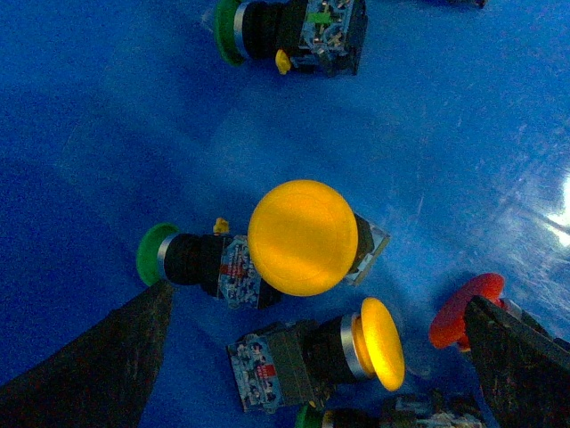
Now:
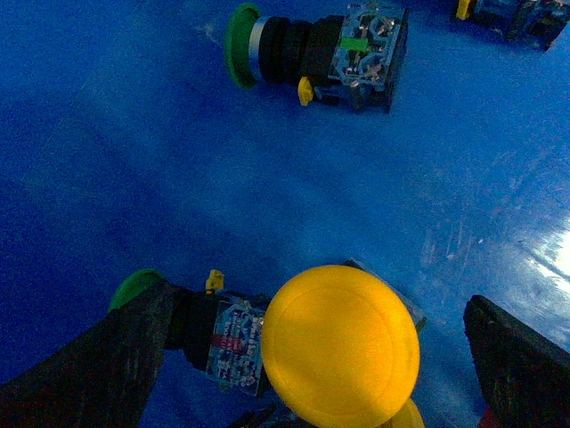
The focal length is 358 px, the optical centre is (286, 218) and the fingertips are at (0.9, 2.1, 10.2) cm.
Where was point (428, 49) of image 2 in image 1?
[386, 16]
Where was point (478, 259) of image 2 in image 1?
[434, 187]
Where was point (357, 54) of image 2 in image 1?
[322, 26]
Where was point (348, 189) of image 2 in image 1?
[326, 143]
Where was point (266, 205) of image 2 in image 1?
[260, 164]
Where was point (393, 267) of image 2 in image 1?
[365, 202]
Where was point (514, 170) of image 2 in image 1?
[460, 111]
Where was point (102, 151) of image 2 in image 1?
[122, 136]
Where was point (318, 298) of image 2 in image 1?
[285, 203]
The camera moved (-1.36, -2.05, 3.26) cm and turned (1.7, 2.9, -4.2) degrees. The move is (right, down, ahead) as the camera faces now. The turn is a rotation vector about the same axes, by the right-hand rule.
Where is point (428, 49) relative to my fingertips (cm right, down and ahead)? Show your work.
Match in image 1: (386, 16)
Lens distortion: small
Without the rotation = (386, 16) rotated by (-1.7, -2.9, 4.2) degrees = (379, 39)
Disparity in x = 379 - 428 = -49 px
Pixels from centre = 379 - 286 = 93 px
Depth = (focal length * move right - pixels from centre * move ahead) / disparity = (358 * (-1.36) - 93 * 3.26) / (-49) = (-486.88 - 303.18) / (-49) = -790.06 / (-49) = 16.1 cm
Right of the camera: about 6.5 cm
Down from the camera: about -7.7 cm
From the fingertips = (right, down, depth) - fingertips = (6.5, -7.7, 16.1) - (0.9, 2.1, 10.2) = (5.6, -9.8, 5.9) cm
Between the fingers? no
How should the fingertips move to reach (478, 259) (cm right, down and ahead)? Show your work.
Match in image 1: (434, 187)
Lens distortion: small
Without the rotation = (434, 187) rotated by (-1.7, -2.9, 4.2) degrees = (414, 208)
Disparity in x = 414 - 478 = -64 px
Pixels from centre = 414 - 286 = 128 px
Depth = (focal length * move right - pixels from centre * move ahead) / disparity = (358 * (-1.36) - 128 * 3.26) / (-64) = (-486.88 - 417.28) / (-64) = -904.16 / (-64) = 14.1 cm
Right of the camera = (x - centre x) * depth / focal length = (478 - 286) * 14.1 / 358 = 7.6 cm
Down from the camera = (y - centre y) * depth / focal length = (259 - 218) * 14.1 / 358 = 1.6 cm
From the fingertips = (right, down, depth) - fingertips = (7.6, 1.6, 14.1) - (0.9, 2.1, 10.2) = (6.7, -0.5, 3.9) cm
Between the fingers? no
